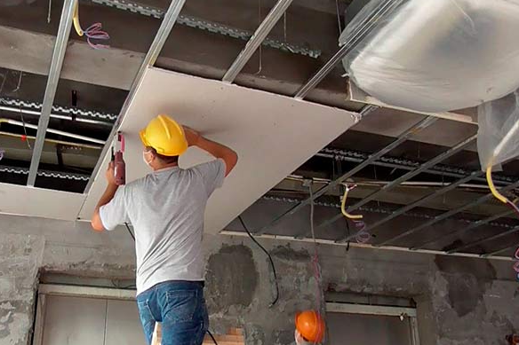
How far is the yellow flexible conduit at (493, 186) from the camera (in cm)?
208.4
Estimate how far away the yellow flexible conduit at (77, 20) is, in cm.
180.9
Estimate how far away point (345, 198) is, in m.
3.146
